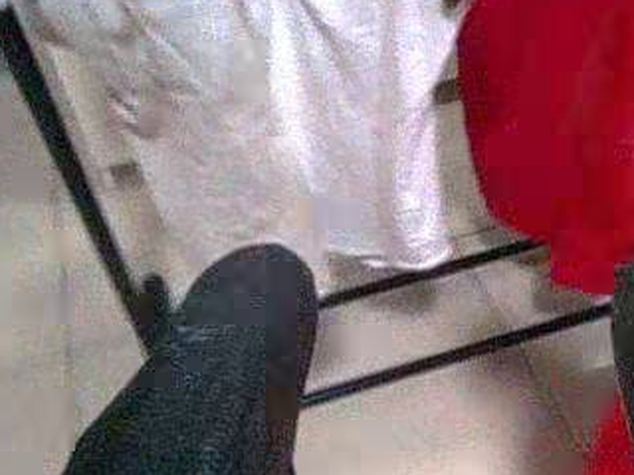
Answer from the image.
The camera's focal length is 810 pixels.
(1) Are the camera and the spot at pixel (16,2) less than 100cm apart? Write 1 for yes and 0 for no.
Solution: 1
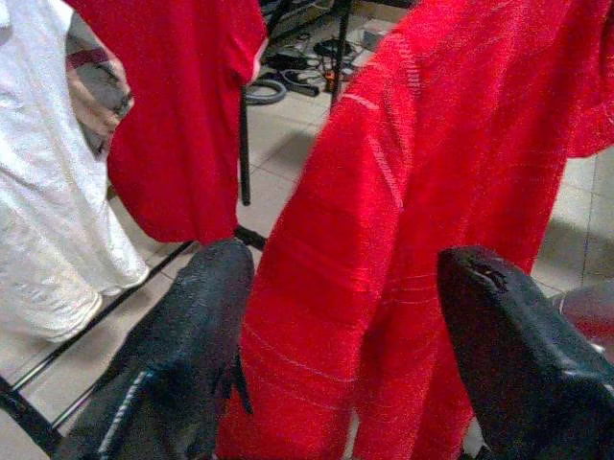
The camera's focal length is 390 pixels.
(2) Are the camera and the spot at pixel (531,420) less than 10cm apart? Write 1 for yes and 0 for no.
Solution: 1
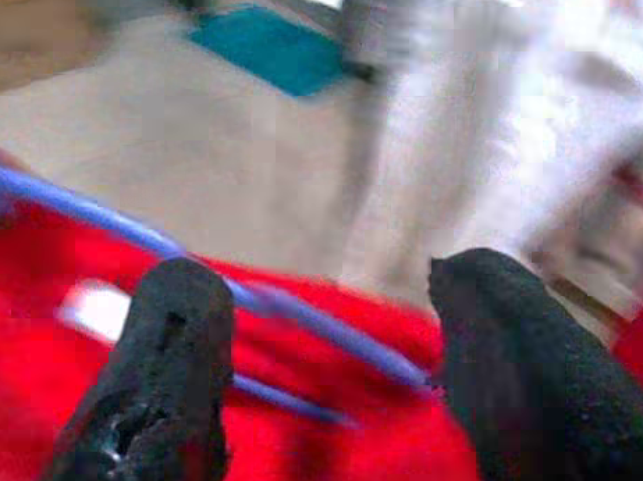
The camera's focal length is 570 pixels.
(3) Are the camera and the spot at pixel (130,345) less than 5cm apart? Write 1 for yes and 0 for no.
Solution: 0
